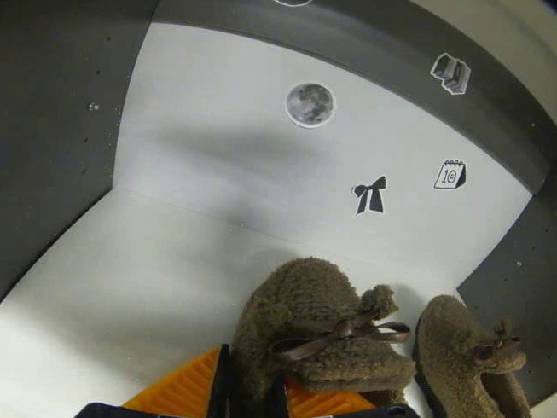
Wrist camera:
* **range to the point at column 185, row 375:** 3.5 inches.
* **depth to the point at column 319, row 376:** 3.2 inches.
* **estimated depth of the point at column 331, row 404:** 2.9 inches.
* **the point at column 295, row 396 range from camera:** 3.2 inches.
